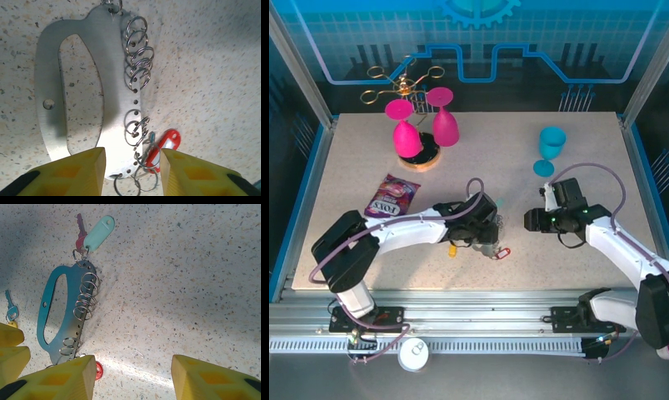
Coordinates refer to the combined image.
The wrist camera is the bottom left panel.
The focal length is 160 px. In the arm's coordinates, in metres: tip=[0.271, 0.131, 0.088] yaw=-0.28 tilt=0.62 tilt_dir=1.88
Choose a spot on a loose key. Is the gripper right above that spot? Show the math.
Loose key: pixel (10, 306)
Where the gripper would land: (161, 339)
Offset right in the image ≈ -0.246 m
Offset up in the image ≈ 0.040 m
Image right, in the arm's axes = (cos(yaw), sin(yaw)) = (cos(-0.28), sin(-0.28)) = (0.961, -0.276)
Image up, in the arm's axes = (-sin(yaw), cos(yaw)) = (0.276, 0.961)
Move = offset right × image right + offset up × image up = -0.246 × (0.961, -0.276) + 0.040 × (0.276, 0.961) = (-0.225, 0.106) m
Target = tip + move = (0.271, 0.131) + (-0.225, 0.106) = (0.046, 0.237) m
Length of the move = √((-0.225)² + 0.106²) = 0.249 m
Lined up (within 0.02 m)? 0.249 ≥ 0.02, so no
